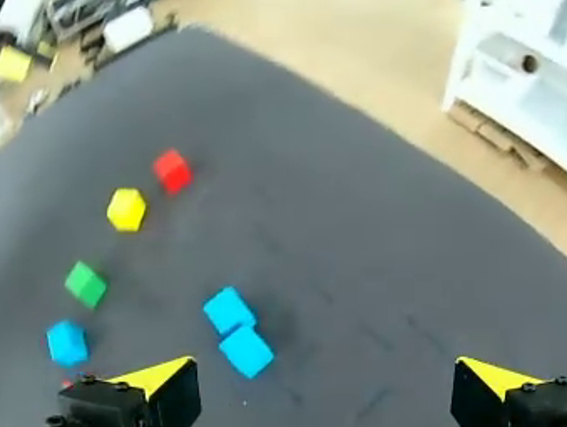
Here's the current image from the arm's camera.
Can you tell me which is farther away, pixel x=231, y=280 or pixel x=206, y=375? Pixel x=231, y=280
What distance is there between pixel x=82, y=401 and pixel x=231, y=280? 0.273 m
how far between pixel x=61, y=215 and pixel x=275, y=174 0.303 m
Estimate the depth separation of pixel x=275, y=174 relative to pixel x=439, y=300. 0.116 m
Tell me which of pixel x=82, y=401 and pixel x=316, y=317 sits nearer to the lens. Pixel x=82, y=401
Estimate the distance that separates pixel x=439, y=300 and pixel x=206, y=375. 0.219 m
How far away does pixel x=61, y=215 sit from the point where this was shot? 0.421 m
